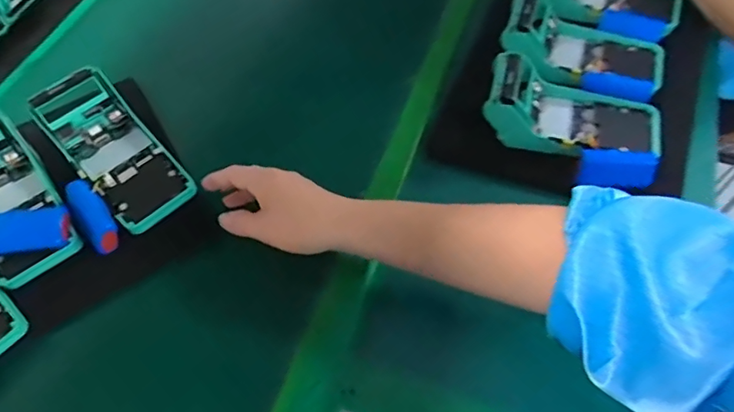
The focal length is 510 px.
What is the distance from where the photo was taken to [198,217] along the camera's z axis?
19.17 inches

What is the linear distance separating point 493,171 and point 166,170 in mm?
324

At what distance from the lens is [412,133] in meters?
0.530

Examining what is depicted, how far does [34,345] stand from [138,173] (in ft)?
0.566

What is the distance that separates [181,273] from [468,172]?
0.300m

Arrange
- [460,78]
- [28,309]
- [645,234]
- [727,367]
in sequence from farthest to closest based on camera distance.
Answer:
[460,78] > [28,309] > [645,234] > [727,367]

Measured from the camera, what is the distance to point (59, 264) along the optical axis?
45.4 cm

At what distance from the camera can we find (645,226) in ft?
0.998

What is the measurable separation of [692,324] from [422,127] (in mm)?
318

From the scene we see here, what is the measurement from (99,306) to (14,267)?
79 mm

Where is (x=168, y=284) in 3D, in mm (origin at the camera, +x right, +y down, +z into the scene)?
(-186, 74, 480)

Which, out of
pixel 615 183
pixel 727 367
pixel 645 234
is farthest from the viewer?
pixel 615 183

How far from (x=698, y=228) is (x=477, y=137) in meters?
0.250

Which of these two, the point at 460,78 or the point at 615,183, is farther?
the point at 460,78

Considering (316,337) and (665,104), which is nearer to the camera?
(316,337)

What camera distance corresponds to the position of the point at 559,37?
595mm

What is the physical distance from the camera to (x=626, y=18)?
2.001ft

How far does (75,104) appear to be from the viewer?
1.634 ft

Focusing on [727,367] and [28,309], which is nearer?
[727,367]

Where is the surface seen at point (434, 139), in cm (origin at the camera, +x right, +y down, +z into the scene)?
(7.0, -6.9, 53.0)

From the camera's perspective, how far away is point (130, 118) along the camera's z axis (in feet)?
1.718

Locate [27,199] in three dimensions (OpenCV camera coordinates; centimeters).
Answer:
(-32.4, -0.6, 48.9)

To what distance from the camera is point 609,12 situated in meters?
0.619
